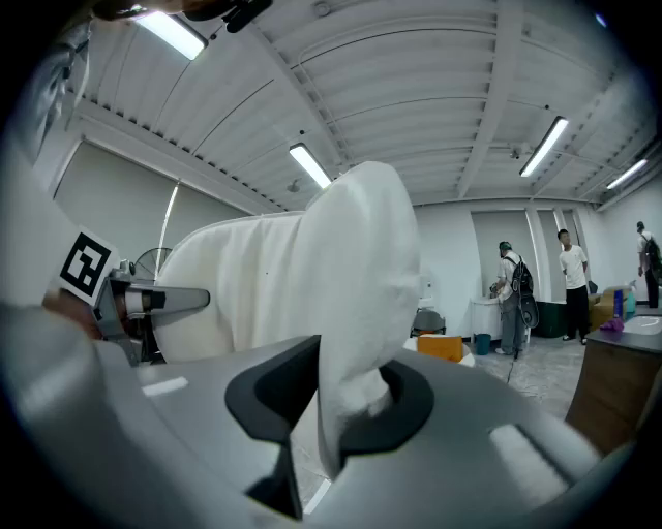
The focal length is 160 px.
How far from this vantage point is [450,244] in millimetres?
2552

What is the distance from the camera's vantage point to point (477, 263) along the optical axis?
2.277 metres

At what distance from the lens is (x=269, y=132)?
155.2 centimetres

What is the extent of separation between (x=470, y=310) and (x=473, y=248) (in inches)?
45.57

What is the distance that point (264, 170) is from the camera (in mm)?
2276

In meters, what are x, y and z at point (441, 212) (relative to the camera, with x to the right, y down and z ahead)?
(2.191, -0.980, 2.698)

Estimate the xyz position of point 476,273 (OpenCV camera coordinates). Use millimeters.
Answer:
(2649, 231, 2263)

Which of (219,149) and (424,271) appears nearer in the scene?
(219,149)

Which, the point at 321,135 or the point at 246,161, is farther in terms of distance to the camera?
the point at 246,161

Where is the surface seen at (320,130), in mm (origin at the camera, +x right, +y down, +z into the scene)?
(-139, -1459, 1441)

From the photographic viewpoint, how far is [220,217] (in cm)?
253.3

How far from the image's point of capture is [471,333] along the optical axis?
6.997 feet

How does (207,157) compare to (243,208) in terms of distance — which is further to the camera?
(243,208)

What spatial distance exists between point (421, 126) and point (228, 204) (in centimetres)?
337.4

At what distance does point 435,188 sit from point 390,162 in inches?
47.80

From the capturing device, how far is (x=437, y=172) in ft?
6.888

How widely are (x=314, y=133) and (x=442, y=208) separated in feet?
8.921

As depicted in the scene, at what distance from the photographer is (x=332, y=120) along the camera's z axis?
1.422 meters

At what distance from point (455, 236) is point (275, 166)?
11.348 feet

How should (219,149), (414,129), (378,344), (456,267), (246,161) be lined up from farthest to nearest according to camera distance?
(456,267)
(246,161)
(219,149)
(414,129)
(378,344)

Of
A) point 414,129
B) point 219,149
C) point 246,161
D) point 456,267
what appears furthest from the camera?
point 456,267

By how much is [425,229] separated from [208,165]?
13.450ft

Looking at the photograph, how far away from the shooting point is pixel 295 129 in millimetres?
1543
